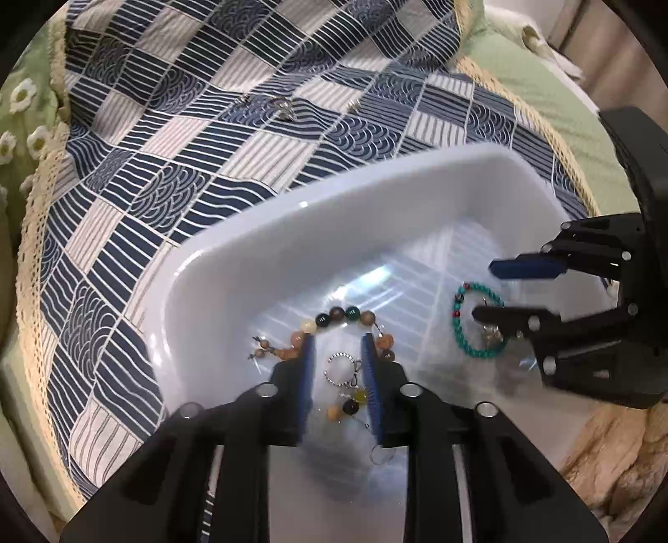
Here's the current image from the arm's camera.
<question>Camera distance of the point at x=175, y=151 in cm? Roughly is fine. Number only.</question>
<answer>22</answer>
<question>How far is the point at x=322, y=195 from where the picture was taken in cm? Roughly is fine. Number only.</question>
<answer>12</answer>
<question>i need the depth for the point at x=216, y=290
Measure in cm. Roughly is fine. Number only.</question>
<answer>12</answer>
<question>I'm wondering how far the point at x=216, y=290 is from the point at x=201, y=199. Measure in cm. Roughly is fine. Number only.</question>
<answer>12</answer>
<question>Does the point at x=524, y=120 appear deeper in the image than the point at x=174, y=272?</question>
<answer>yep</answer>
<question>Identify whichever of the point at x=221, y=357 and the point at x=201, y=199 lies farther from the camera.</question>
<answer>point at x=201, y=199</answer>
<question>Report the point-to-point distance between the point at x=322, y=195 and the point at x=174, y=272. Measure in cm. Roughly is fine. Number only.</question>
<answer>8</answer>
